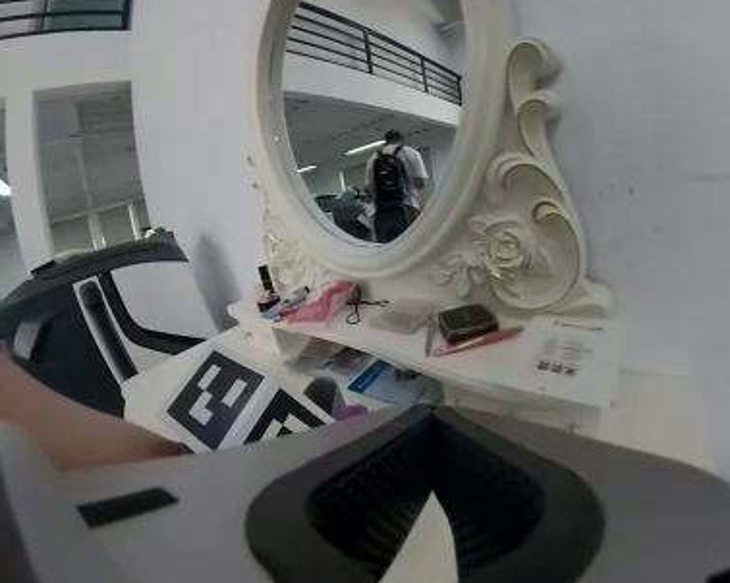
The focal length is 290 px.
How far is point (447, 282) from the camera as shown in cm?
40.0

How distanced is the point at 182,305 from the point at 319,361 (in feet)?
2.119

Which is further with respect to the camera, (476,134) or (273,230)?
(273,230)

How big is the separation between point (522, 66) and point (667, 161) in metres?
0.188

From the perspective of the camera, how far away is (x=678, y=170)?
0.178 m

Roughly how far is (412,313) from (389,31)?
488.4 cm

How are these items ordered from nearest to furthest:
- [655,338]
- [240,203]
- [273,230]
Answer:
1. [655,338]
2. [273,230]
3. [240,203]

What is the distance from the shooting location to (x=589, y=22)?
179 millimetres

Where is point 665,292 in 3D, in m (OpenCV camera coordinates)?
(0.338, 0.009, 0.227)

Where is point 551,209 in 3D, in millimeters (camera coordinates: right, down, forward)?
(195, -87, 261)

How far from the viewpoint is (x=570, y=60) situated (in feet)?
0.702

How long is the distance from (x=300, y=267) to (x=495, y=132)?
47.8cm

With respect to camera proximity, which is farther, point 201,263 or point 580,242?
point 201,263

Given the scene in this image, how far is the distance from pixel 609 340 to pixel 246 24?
87.3cm

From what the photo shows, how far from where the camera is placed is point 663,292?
228 millimetres

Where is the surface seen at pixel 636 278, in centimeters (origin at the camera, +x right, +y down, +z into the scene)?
(31.0, -0.9, 24.8)

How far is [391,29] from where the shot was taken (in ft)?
11.195

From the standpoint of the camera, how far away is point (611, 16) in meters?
0.160

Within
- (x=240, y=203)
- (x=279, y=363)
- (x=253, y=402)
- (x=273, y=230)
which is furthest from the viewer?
(x=240, y=203)

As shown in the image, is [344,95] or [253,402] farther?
[344,95]

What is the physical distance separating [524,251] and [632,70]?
9.47 inches

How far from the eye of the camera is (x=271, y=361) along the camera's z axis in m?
0.596

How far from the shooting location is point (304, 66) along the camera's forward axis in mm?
2670
